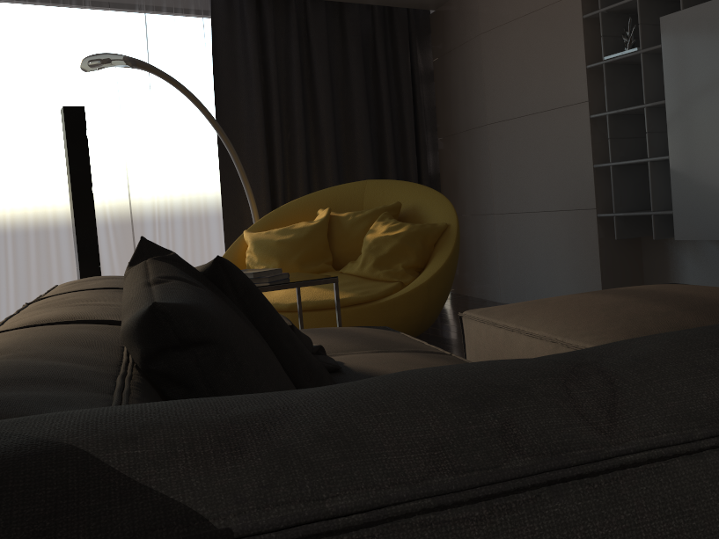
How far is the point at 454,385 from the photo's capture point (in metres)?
0.53

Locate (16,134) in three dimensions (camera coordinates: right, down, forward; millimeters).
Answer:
(-2345, -930, 5521)

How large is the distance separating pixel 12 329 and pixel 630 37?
4.19m

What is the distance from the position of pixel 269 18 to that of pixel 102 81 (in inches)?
52.2

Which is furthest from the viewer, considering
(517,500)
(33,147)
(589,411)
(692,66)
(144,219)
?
(144,219)

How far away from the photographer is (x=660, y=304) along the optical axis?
2449mm

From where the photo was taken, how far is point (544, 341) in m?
2.40

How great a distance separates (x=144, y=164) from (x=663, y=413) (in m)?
5.84

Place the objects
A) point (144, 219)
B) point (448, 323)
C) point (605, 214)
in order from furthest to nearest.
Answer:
point (144, 219), point (448, 323), point (605, 214)

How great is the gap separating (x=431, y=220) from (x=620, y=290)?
1.84 m

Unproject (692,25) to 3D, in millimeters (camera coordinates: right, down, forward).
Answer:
(1813, -1329, 4033)

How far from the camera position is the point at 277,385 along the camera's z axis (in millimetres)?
1039

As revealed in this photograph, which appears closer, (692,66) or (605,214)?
(692,66)

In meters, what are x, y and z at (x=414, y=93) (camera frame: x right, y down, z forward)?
(0.49, -1.55, 6.74)

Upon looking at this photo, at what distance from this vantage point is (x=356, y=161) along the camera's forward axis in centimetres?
651

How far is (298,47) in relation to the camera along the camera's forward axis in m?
6.16

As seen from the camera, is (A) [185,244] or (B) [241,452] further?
(A) [185,244]

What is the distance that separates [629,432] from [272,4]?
6.02 metres

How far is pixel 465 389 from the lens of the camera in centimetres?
53

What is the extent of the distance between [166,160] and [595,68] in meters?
3.28

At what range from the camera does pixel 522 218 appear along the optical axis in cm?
562

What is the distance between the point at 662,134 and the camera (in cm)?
447

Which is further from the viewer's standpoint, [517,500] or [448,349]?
[448,349]
